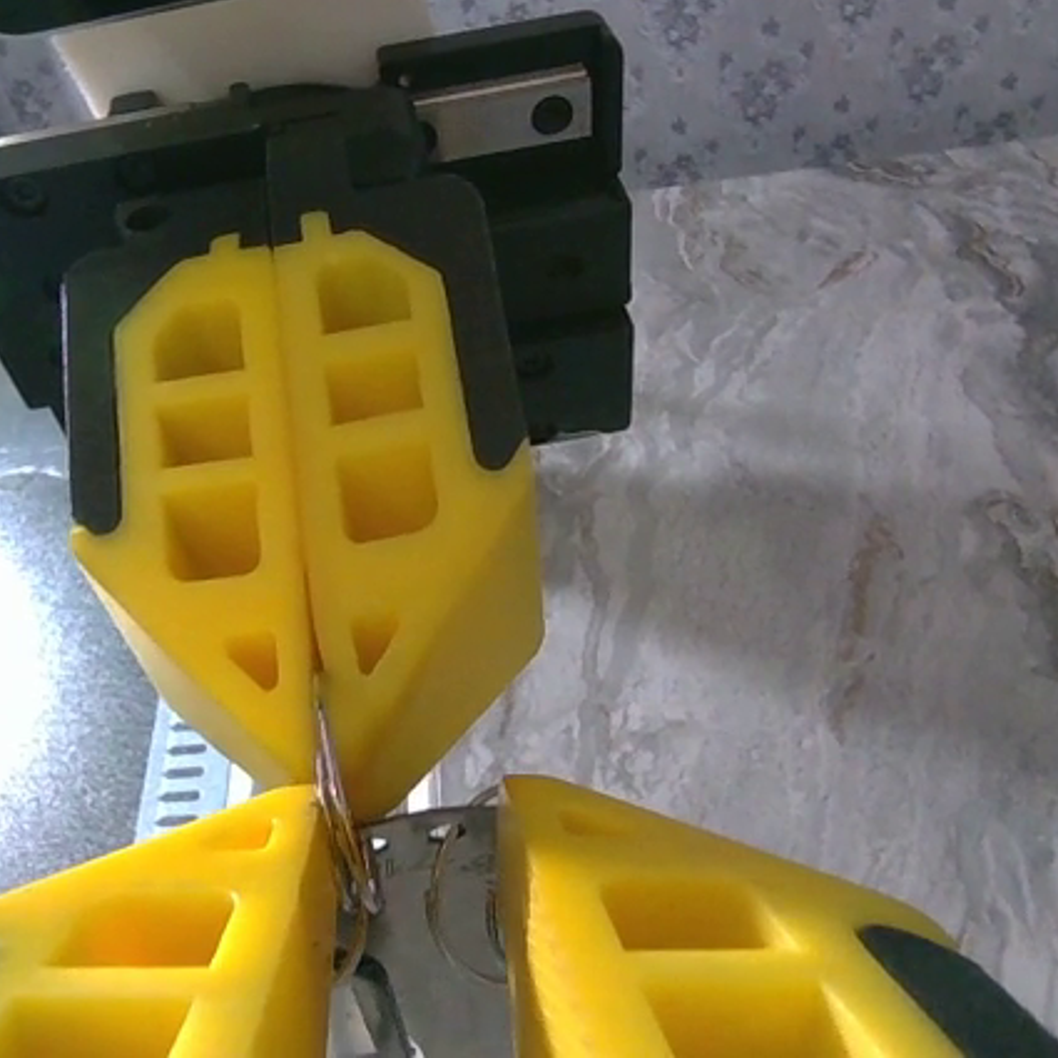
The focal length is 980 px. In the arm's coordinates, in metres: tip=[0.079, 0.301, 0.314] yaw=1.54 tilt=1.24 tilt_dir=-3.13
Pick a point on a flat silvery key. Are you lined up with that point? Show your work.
Flat silvery key: pixel (474, 922)
Going straight down, the gripper lands at: (427, 856)
Offset right in the image ~ 0.004 m
Offset up in the image ~ -0.006 m
Image right, in the arm's axes = (cos(yaw), sin(yaw)) = (cos(1.54), sin(1.54)) = (0.031, 1.000)
Image up, in the arm's axes = (-sin(yaw), cos(yaw)) = (-1.000, 0.031)
Move = offset right * image right + offset up * image up = 0.004 * (0.031, 1.000) + (-0.006) * (-1.000, 0.031) = (0.006, 0.004) m
New position = tip + move = (0.079, 0.301) + (0.006, 0.004) = (0.085, 0.305) m
Distance to move = sqrt(0.006**2 + 0.004**2) = 0.007 m
Lined up (within 0.02 m)? 0.007 < 0.02, so yes
